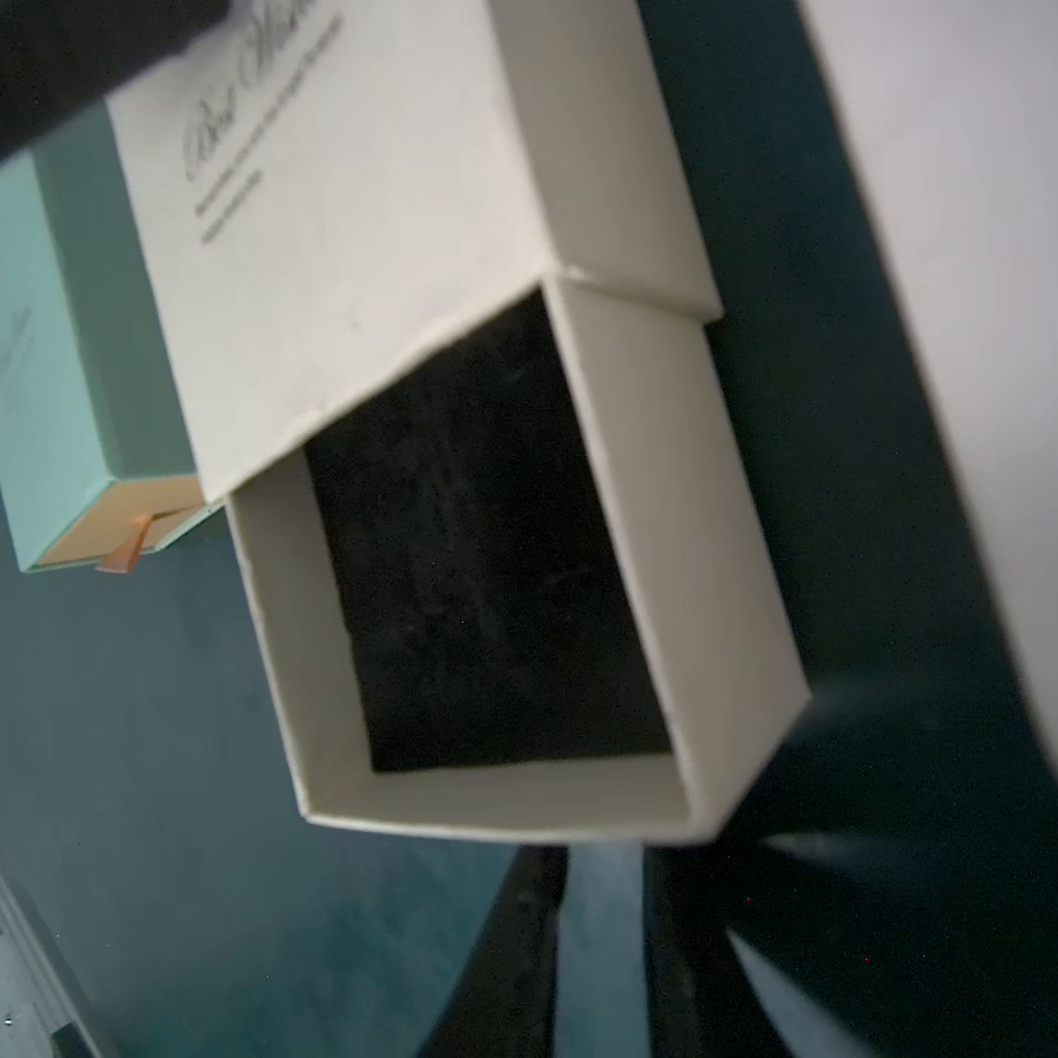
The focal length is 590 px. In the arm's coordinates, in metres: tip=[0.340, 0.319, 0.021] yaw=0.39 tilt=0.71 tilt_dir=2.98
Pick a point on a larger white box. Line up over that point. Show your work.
Larger white box: pixel (393, 167)
Going straight down, the gripper lands at: (606, 867)
Error right in the picture ≈ -0.009 m
Error up in the picture ≈ 0.090 m
Picture right, in the arm's axes = (cos(yaw), sin(yaw)) = (cos(0.39), sin(0.39)) = (0.925, 0.380)
Picture up, in the arm's axes = (-sin(yaw), cos(yaw)) = (-0.380, 0.925)
Move = error right × picture right + error up × picture up = -0.009 × (0.925, 0.380) + 0.090 × (-0.380, 0.925) = (-0.043, 0.080) m
New position = tip + move = (0.340, 0.319) + (-0.043, 0.080) = (0.297, 0.399) m
Length of the move = √((-0.043)² + 0.080²) = 0.091 m
Lined up to begin with (within 0.02 m)? 0.091 ≥ 0.02, so no
